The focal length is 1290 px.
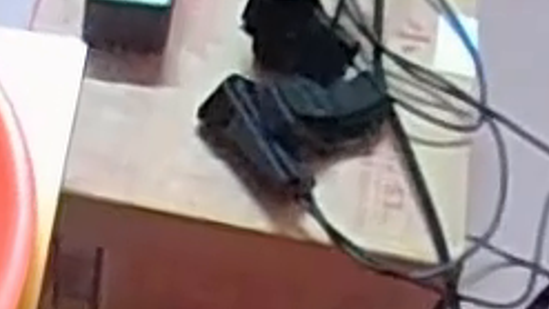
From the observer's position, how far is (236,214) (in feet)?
2.429

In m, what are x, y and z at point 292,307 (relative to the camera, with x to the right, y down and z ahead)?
(0.011, 0.097, 0.830)

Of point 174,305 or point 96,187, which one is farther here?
point 174,305

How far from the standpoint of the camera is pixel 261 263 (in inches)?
30.65

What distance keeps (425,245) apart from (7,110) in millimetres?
376

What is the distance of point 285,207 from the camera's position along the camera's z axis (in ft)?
2.428

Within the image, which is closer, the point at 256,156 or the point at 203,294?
the point at 256,156

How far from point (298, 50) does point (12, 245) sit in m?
0.402

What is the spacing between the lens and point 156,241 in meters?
0.772

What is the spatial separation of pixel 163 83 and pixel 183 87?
0.041ft

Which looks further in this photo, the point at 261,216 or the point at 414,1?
the point at 414,1

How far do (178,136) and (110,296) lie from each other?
143mm

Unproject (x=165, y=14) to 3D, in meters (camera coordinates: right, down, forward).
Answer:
(-0.064, -0.083, 0.764)

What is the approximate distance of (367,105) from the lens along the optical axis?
773 mm

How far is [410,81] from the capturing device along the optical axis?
0.797m

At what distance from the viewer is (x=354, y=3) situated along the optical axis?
0.811 m

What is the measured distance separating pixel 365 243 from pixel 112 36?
0.191 metres

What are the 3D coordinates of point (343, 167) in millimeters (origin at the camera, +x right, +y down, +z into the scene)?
(40, 8, 758)

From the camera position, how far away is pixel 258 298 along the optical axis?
82.5 centimetres

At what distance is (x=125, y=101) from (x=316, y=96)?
113 millimetres

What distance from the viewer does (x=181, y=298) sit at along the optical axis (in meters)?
0.836
